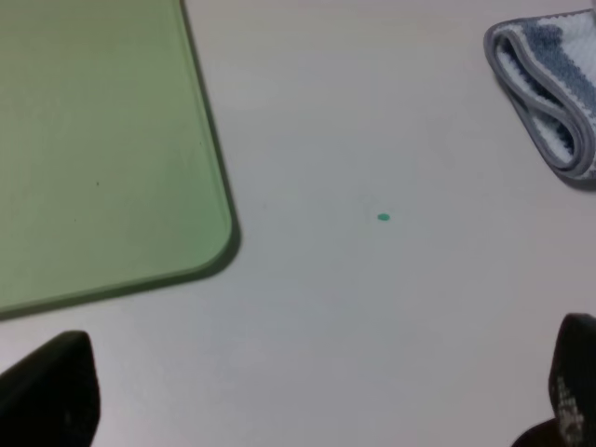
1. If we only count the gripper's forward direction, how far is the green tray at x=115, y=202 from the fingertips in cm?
26.3 cm
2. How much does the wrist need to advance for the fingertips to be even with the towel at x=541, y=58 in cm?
34.6 cm
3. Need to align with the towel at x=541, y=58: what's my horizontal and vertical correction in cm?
18.0 cm to the right and 2.4 cm up
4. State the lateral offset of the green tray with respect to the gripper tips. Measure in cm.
13.1 cm to the left
